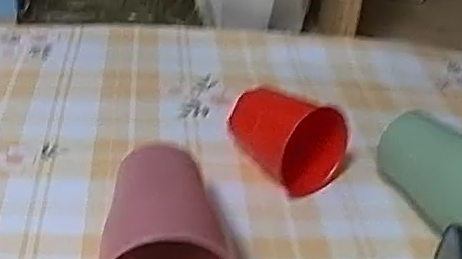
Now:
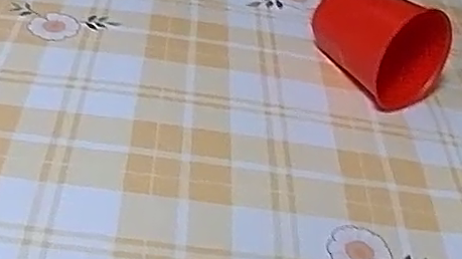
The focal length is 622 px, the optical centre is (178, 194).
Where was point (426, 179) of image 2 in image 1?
[331, 252]
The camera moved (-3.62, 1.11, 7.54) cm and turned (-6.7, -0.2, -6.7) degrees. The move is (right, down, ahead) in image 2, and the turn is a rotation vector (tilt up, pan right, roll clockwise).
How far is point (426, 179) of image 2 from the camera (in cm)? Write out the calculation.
Same point in image 1: (331, 252)
Lens distortion: too large to triangulate
Depth by eye ≈ 31.5 cm
